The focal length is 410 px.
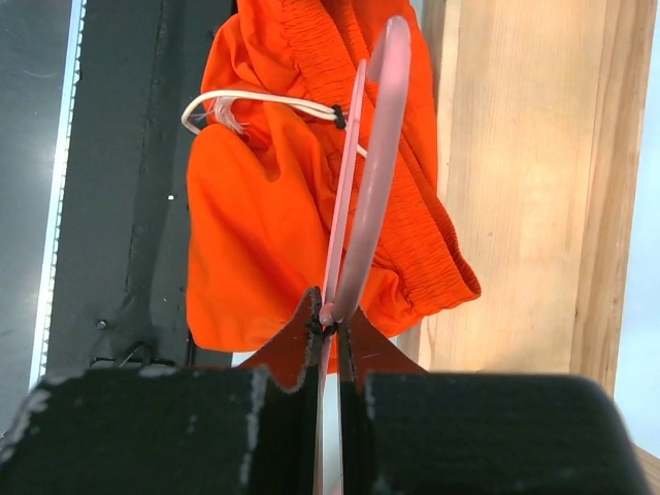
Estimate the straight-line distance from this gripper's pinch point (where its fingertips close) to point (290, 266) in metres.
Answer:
0.179

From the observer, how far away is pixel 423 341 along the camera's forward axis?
1.240 ft

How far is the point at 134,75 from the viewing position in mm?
352

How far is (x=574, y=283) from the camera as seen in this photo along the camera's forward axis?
1.536 ft

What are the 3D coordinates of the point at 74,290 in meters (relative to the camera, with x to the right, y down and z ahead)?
(-0.230, 0.036, 0.353)

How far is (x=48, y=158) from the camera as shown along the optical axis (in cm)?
34.2

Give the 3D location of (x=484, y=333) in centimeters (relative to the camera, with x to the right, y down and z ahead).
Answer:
(16.7, 9.3, 44.8)

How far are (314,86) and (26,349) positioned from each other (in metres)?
0.340

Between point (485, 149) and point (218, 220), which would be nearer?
point (218, 220)

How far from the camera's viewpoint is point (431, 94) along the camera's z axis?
1.177 feet

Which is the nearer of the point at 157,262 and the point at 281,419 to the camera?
the point at 281,419

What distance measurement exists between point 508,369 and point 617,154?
0.266 m

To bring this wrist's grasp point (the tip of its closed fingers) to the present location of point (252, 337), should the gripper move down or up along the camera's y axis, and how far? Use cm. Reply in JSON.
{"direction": "down", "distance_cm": 5.9}

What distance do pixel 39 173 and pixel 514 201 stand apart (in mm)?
463

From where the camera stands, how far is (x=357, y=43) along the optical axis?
1.147ft

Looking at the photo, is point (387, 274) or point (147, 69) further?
point (147, 69)

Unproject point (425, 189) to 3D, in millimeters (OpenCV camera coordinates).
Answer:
(79, -53, 352)

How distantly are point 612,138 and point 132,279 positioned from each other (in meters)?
0.519

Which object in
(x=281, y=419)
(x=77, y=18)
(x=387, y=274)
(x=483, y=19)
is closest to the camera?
(x=281, y=419)

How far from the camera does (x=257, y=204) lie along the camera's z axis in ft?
1.042

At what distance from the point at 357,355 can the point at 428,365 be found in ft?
1.047

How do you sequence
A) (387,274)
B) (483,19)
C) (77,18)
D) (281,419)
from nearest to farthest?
(281,419) < (387,274) < (77,18) < (483,19)

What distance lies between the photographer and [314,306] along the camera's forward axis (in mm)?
123

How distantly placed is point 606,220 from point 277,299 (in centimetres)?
37.1

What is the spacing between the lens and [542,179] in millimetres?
450

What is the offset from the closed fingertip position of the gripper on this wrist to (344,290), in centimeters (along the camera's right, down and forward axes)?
(0.4, -0.7, -4.8)

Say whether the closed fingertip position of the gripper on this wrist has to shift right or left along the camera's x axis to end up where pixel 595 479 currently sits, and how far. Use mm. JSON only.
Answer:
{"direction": "right", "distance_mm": 20}
